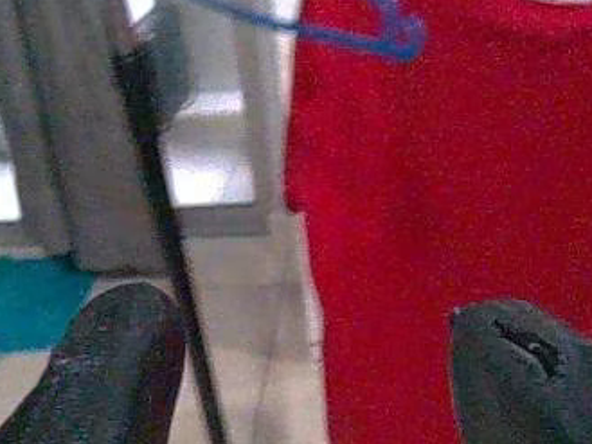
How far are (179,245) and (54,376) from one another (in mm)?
577

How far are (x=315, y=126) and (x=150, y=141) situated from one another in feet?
0.481

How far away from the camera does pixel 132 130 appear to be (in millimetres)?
597

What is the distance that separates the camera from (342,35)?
563mm

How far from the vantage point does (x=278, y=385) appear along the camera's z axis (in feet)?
4.004

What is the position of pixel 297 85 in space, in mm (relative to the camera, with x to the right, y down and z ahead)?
(1, -119, 642)

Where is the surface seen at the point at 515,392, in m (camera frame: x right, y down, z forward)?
(0.024, 0.019, 0.079)

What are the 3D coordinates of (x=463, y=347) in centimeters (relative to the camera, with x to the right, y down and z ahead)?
(2.2, 1.7, 9.6)

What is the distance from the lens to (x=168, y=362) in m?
0.088

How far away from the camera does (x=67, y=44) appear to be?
125.4 centimetres

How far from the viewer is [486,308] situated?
3.75 inches

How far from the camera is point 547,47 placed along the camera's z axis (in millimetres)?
485

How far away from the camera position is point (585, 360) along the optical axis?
0.260 feet

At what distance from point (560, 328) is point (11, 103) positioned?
1.359 metres

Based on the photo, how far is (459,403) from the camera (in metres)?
0.098
